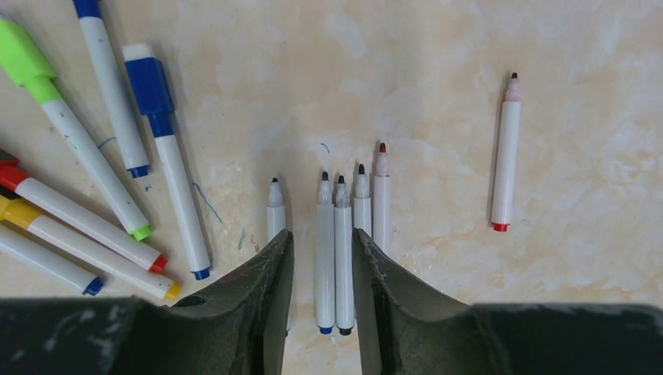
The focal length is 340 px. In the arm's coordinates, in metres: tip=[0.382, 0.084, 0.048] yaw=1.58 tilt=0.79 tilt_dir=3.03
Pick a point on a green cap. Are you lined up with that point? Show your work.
Green cap: at (23, 62)
Where the gripper would land if lowered straight down: (317, 225)
Error right in the picture ≈ -0.126 m
Error up in the picture ≈ 0.073 m
Picture right, in the arm's axes = (cos(yaw), sin(yaw)) = (cos(1.58), sin(1.58)) = (-0.009, 1.000)
Picture up, in the arm's axes = (-sin(yaw), cos(yaw)) = (-1.000, -0.009)
Move = error right × picture right + error up × picture up = -0.126 × (-0.009, 1.000) + 0.073 × (-1.000, -0.009) = (-0.072, -0.127) m
Target = tip + move = (0.382, 0.084) + (-0.072, -0.127) = (0.310, -0.043) m
Length of the move = √((-0.072)² + (-0.127)²) = 0.146 m
Lined up (within 0.02 m)? 0.146 ≥ 0.02, so no
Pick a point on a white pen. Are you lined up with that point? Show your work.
White pen: at (510, 123)
Where the gripper would land if lowered straight down: (317, 225)
Error right in the picture ≈ 0.104 m
Error up in the picture ≈ 0.055 m
Picture right, in the arm's axes = (cos(yaw), sin(yaw)) = (cos(1.58), sin(1.58)) = (-0.009, 1.000)
Picture up, in the arm's axes = (-sin(yaw), cos(yaw)) = (-1.000, -0.009)
Move = error right × picture right + error up × picture up = 0.104 × (-0.009, 1.000) + 0.055 × (-1.000, -0.009) = (-0.056, 0.104) m
Target = tip + move = (0.382, 0.084) + (-0.056, 0.104) = (0.326, 0.188) m
Length of the move = √((-0.056)² + 0.104²) = 0.118 m
Lined up (within 0.02 m)? 0.118 ≥ 0.02, so no
